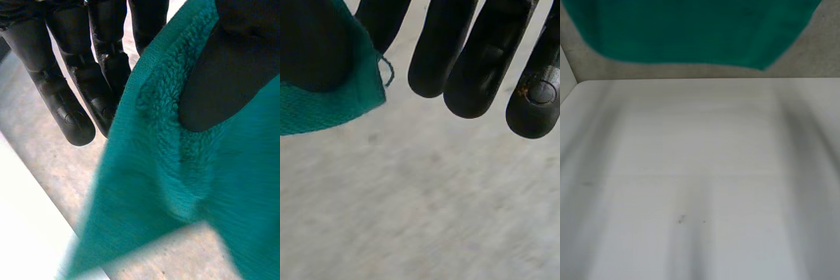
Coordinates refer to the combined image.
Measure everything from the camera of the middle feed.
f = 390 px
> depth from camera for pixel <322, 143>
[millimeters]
~570 mm
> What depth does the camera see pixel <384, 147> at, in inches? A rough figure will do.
~24 in
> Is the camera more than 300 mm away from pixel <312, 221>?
yes
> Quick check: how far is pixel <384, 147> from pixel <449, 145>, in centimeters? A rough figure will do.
~11 cm
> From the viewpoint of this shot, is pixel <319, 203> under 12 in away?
no
